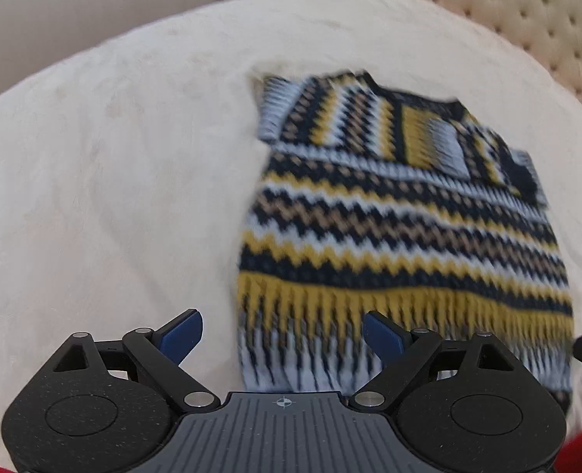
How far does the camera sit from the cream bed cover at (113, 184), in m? 0.260 m
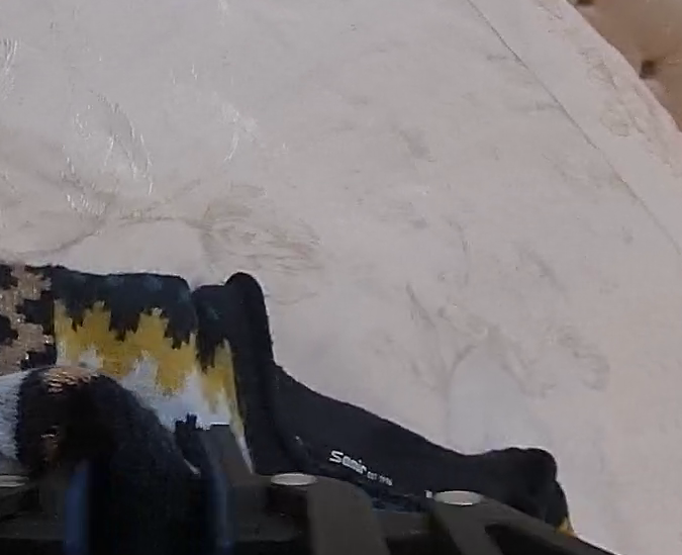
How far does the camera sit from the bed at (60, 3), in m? 0.307 m
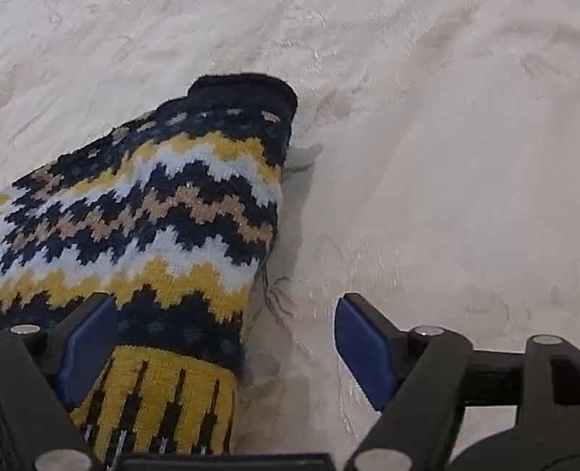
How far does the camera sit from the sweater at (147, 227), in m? 0.202 m
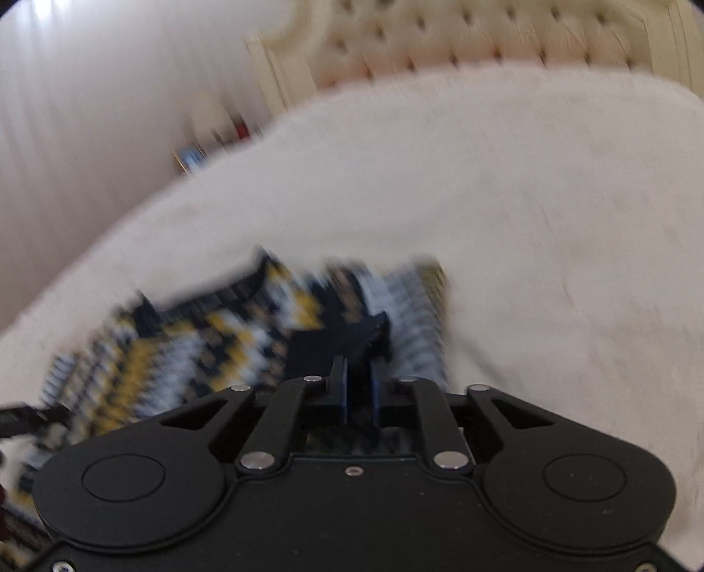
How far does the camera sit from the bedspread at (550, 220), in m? 0.244 m
